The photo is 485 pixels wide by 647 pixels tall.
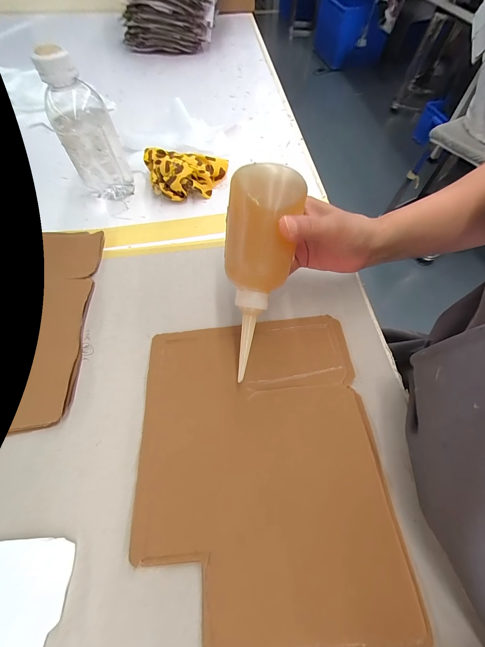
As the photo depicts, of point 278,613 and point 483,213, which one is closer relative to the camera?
point 278,613

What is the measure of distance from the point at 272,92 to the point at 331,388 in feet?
2.10

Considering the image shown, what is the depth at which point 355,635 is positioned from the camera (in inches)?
6.78

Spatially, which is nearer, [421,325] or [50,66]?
[50,66]

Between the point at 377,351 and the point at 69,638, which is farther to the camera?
the point at 377,351

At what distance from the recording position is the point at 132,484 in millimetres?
219

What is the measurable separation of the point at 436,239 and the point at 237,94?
549 mm

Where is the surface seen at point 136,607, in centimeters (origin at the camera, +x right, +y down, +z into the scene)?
(-7.2, 19.5, 18.7)

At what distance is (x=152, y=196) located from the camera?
42.0cm

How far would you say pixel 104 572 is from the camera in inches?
7.68

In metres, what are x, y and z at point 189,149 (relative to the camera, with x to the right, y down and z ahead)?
(-0.087, -0.284, 0.450)

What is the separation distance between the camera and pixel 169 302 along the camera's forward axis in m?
0.31

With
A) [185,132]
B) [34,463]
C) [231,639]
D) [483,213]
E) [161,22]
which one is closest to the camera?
[231,639]

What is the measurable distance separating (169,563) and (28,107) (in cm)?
75.7

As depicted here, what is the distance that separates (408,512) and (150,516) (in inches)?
7.65

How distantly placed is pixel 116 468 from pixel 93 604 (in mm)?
83

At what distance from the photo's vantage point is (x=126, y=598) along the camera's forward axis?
18.9cm

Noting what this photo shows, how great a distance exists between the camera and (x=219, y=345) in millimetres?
282

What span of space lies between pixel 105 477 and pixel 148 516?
48mm

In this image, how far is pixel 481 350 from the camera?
0.15 meters

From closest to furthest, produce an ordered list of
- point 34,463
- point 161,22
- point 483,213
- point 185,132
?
point 34,463
point 483,213
point 185,132
point 161,22

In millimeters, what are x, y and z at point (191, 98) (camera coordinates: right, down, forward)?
(-101, -444, 544)

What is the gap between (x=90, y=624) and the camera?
183 millimetres
